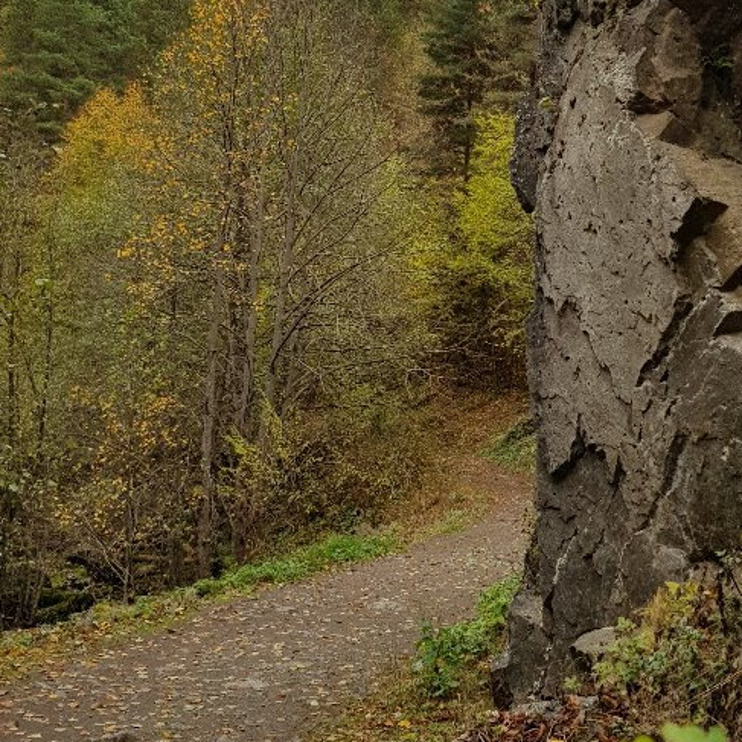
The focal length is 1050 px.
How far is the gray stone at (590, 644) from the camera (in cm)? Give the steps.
Opposite edges: (578, 659), (613, 626)
Real size ≈ 25.4 cm
Apparent size = √((613 − 578)² + (659 − 626)²) = 48 px
Distance = focal length × real size / apparent size = 1050 × 25.4 / 48 = 555.6 cm
